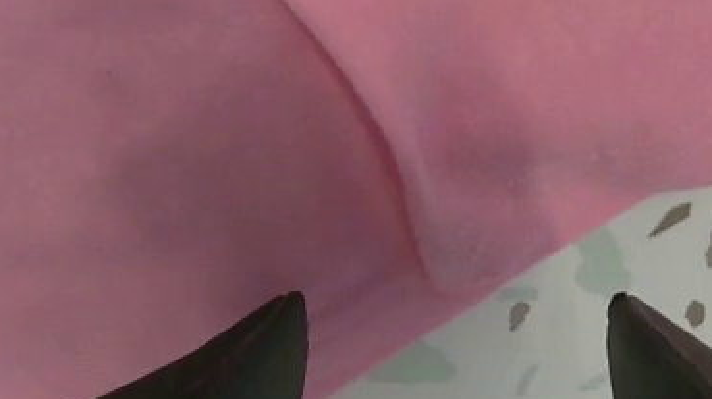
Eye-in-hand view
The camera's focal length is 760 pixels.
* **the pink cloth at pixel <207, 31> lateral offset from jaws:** Left: 4.1 centimeters.
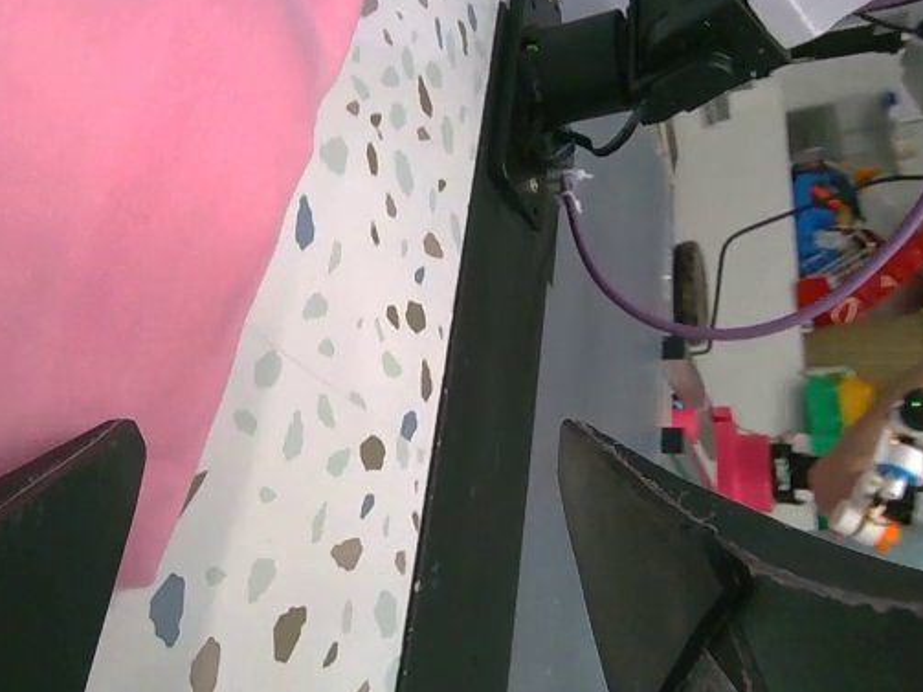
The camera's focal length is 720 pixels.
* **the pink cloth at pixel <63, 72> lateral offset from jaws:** Left: 5.9 centimeters.
